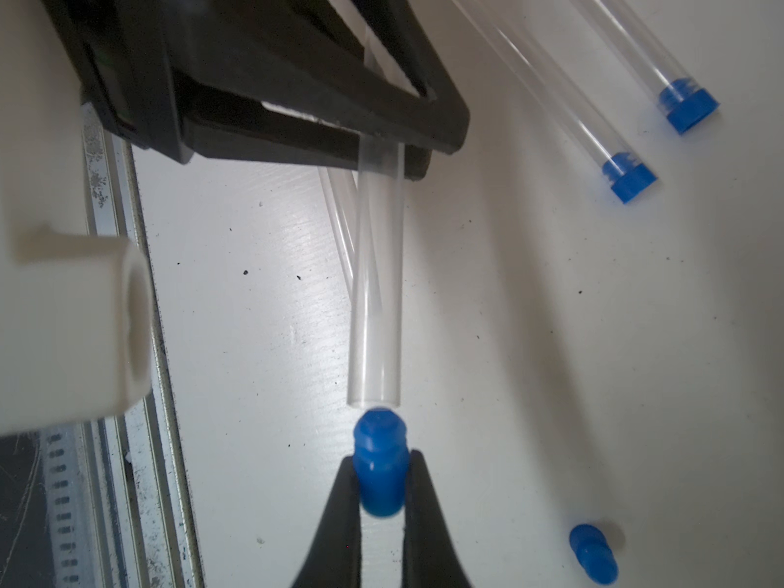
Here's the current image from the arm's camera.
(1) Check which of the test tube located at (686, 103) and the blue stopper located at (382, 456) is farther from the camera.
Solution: test tube
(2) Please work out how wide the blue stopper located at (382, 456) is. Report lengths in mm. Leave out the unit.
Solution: 14
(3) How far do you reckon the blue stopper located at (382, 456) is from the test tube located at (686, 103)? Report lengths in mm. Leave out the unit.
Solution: 195
